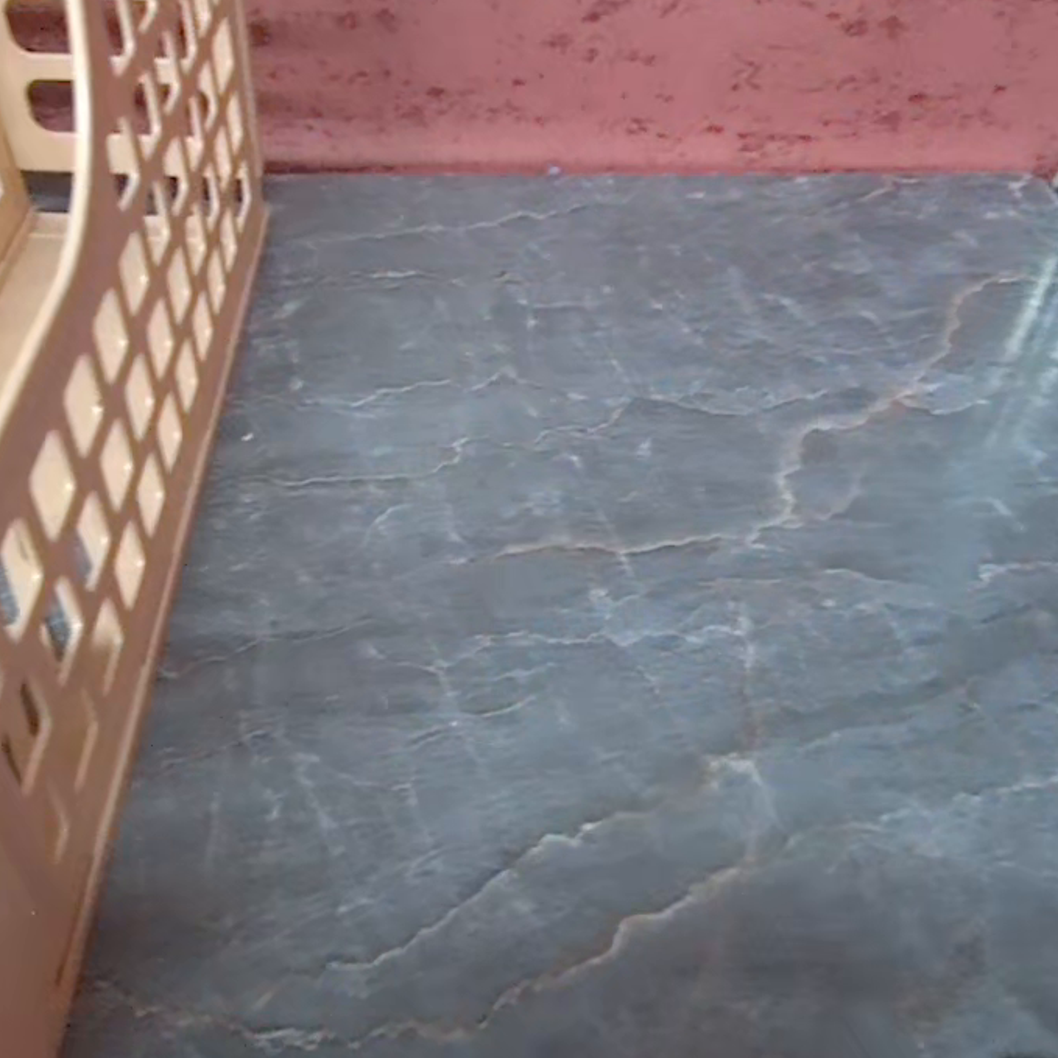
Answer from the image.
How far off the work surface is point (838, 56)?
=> Approx. 3.1 cm
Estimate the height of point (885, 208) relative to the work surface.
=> Approx. 0.0 cm
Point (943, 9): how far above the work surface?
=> Approx. 4.8 cm
